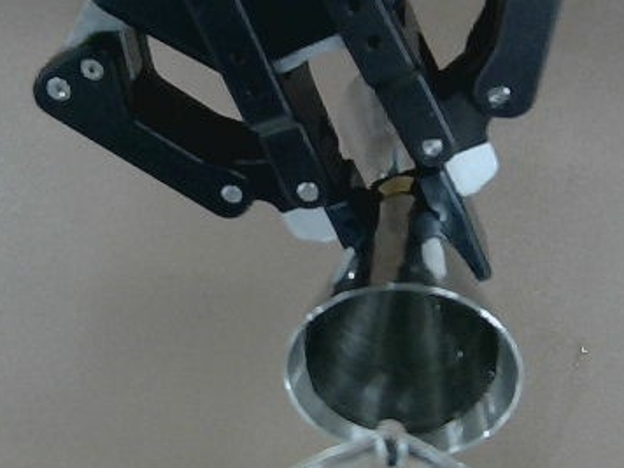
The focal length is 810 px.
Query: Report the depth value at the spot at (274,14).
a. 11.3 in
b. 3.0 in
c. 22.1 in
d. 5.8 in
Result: d.
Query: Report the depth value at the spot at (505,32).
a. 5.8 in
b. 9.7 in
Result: a.
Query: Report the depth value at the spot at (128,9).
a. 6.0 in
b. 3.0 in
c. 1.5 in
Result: a.
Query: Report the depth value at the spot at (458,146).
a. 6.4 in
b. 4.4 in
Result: a.
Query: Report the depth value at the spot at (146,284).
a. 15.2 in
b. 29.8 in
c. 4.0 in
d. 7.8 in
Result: a.
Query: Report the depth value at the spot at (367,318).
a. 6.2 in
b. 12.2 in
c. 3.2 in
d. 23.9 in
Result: a.
